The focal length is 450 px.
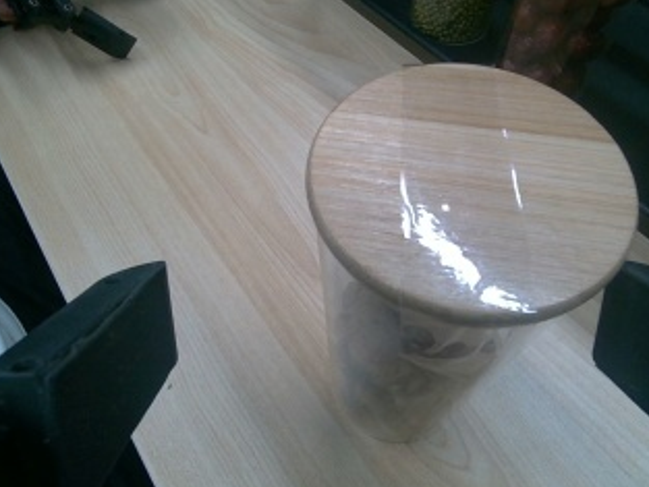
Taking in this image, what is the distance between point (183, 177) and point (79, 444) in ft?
0.855

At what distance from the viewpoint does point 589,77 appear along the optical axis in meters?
0.327

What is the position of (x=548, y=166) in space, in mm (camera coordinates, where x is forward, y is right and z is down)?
(100, 51, -17)

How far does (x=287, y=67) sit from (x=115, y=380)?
33.4cm

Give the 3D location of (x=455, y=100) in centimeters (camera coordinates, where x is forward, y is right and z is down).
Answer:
(11.2, 3.3, -3.6)

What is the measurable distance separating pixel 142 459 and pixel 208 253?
114mm

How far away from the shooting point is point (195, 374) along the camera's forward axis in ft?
0.779

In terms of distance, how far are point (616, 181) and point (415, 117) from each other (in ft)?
0.155

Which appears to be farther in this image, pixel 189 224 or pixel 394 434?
pixel 189 224

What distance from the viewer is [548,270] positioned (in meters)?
0.086

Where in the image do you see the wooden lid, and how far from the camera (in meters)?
(471, 187), 0.098 meters

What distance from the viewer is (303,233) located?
280 millimetres

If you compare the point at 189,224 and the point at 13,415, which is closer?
the point at 13,415

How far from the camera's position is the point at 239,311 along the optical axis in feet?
0.838

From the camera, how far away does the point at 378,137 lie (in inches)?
4.17

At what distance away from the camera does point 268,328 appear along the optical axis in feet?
0.821

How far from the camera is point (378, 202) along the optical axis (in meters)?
0.096

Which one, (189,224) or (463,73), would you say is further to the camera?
(189,224)
